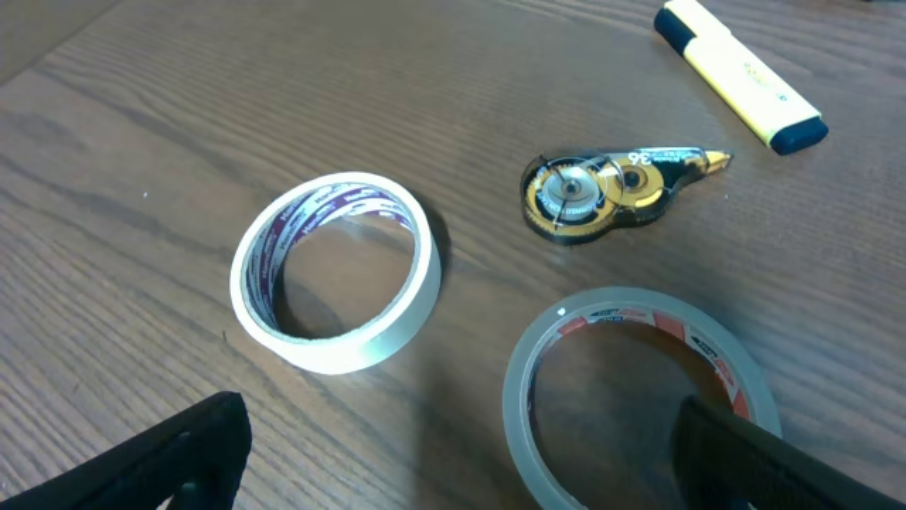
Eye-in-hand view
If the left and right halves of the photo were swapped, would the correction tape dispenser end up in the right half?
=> no
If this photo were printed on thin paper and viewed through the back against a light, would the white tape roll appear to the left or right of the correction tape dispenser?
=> right
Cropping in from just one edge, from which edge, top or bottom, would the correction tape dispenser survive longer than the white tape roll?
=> bottom
